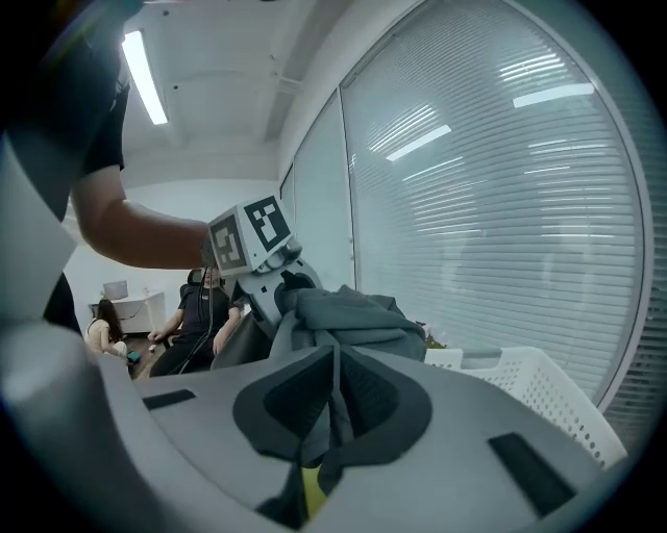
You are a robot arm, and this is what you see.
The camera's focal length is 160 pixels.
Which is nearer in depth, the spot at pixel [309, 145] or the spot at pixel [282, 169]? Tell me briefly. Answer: The spot at pixel [309, 145] sits closer.
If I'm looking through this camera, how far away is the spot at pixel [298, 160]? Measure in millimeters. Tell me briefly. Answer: Estimated at 1548 millimetres.
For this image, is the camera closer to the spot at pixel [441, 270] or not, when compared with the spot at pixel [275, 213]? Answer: no
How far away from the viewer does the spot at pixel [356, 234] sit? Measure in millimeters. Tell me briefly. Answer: It's 826 millimetres away.
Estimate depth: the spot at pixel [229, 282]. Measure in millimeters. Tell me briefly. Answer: That's 169 millimetres.
